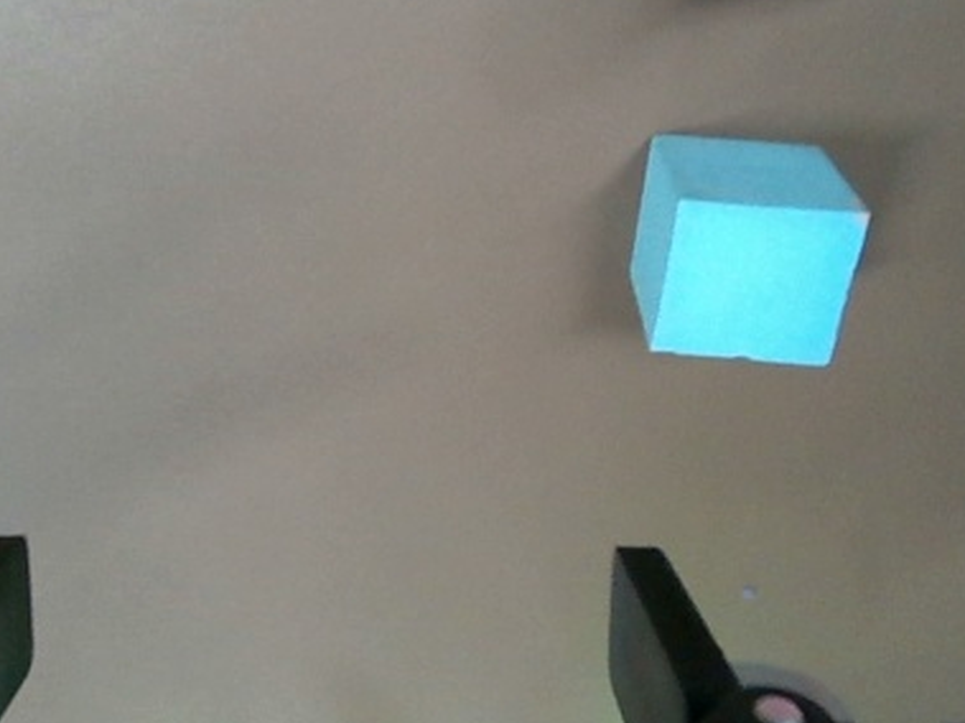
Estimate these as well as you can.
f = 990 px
Hey, how wide's the light blue block @ column 744, row 253 in centimetres? Return JSON.
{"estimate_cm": 7.6}
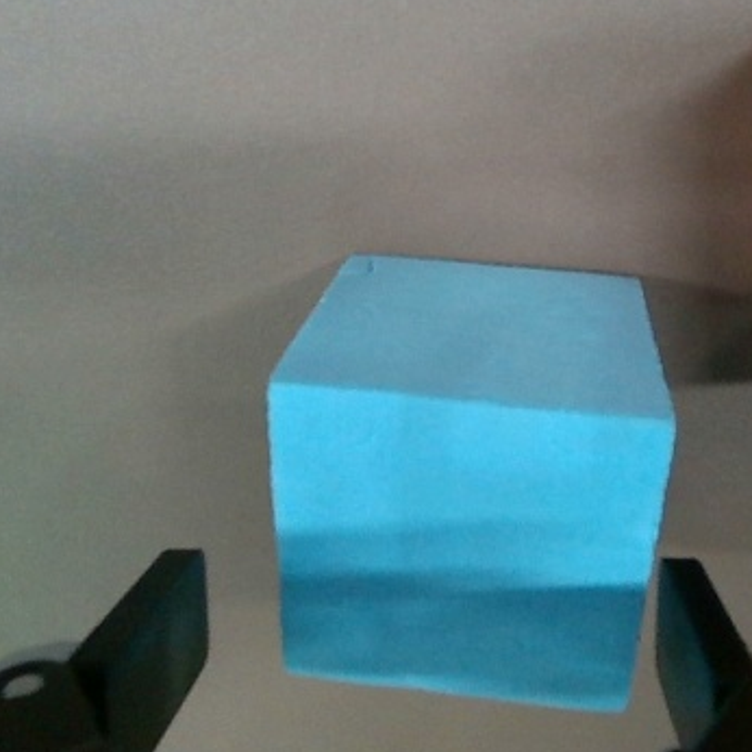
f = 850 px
Hey, how wide's the light blue cube @ column 468, row 474 in centimetres? Return JSON.
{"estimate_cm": 6.0}
